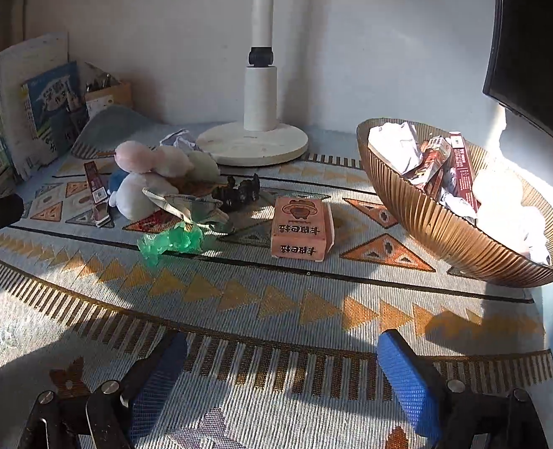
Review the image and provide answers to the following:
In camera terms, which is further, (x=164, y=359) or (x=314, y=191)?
(x=314, y=191)

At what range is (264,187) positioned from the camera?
0.272m

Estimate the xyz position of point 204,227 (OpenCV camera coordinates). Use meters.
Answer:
(-0.055, 0.001, 0.192)

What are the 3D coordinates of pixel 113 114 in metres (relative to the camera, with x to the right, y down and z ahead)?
(-0.288, -0.210, 0.366)

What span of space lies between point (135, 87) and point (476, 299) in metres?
0.620

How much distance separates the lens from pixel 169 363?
0.270 feet

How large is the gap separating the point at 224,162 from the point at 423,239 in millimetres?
231

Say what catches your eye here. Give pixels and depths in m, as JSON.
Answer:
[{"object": "black clip", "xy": [238, 193], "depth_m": 0.233}, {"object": "white lamp", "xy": [259, 132], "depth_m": 0.363}, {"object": "ribbed gold bowl", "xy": [445, 233], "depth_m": 0.138}, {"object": "green wrapper", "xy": [171, 241], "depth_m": 0.178}, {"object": "crumpled paper ball", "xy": [179, 139], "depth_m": 0.274}, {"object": "plush toy", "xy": [152, 178], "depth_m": 0.219}]

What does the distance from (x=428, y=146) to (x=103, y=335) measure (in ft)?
1.183

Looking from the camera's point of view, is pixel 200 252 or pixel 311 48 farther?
pixel 311 48

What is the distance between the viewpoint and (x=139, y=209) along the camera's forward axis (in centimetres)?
20.1

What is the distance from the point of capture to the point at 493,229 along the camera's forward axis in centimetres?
15.4

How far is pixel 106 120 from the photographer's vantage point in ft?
1.197

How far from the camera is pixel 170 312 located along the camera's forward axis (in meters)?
0.151

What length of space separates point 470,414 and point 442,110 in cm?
45.7

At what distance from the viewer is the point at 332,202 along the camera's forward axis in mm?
255

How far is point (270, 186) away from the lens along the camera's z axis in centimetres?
27.4

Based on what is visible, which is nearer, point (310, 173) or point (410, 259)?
point (410, 259)
